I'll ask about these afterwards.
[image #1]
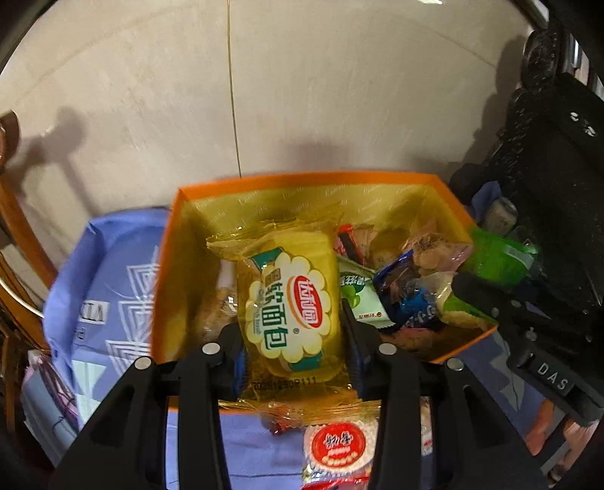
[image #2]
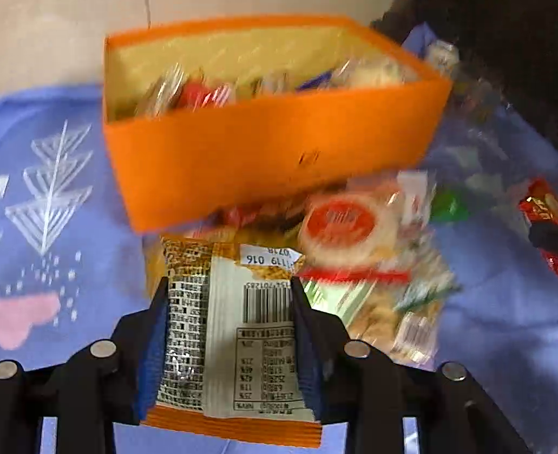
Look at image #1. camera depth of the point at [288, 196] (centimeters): 26.5
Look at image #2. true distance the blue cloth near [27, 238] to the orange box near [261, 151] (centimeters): 23.8
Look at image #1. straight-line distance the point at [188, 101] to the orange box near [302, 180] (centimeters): 18.6
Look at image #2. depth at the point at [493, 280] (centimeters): 28.4
